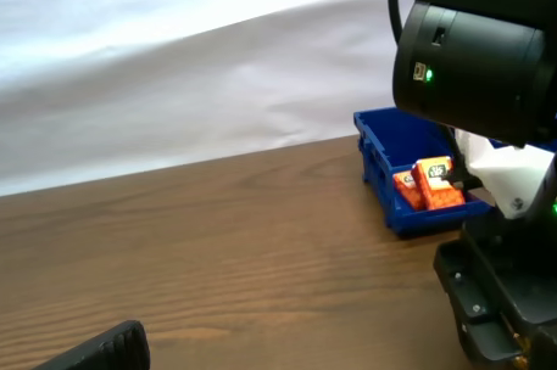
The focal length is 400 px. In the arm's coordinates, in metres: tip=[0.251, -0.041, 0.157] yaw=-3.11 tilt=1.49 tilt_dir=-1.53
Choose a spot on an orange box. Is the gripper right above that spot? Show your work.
Orange box: at (443, 196)
Where the gripper would land: below the picture
Gap right in the picture ≈ 0.081 m
Gap up in the picture ≈ 0.275 m
Picture right, in the arm's axes = (cos(yaw), sin(yaw)) = (cos(-3.11), sin(-3.11)) = (-1.000, -0.032)
Picture up, in the arm's axes = (-sin(yaw), cos(yaw)) = (0.032, -1.000)
Move = gap right × picture right + gap up × picture up = 0.081 × (-1.000, -0.032) + 0.275 × (0.032, -1.000) = (-0.072, -0.278) m
Goal = tip + move = (0.251, -0.041) + (-0.072, -0.278) = (0.179, -0.319) m
Distance to move = √((-0.072)² + (-0.278)²) = 0.287 m
Lined up (within 0.02 m)? 0.287 ≥ 0.02, so no
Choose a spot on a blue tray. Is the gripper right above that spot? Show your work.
Blue tray: at (400, 140)
Where the gripper would land: below the picture
Gap right in the picture ≈ 0.051 m
Gap up in the picture ≈ 0.406 m
Picture right, in the arm's axes = (cos(yaw), sin(yaw)) = (cos(-3.11), sin(-3.11)) = (-1.000, -0.032)
Picture up, in the arm's axes = (-sin(yaw), cos(yaw)) = (0.032, -1.000)
Move = gap right × picture right + gap up × picture up = 0.051 × (-1.000, -0.032) + 0.406 × (0.032, -1.000) = (-0.038, -0.408) m
Goal = tip + move = (0.251, -0.041) + (-0.038, -0.408) = (0.213, -0.449) m
Distance to move = √((-0.038)² + (-0.408)²) = 0.410 m
Lined up (within 0.02 m)? 0.410 ≥ 0.02, so no
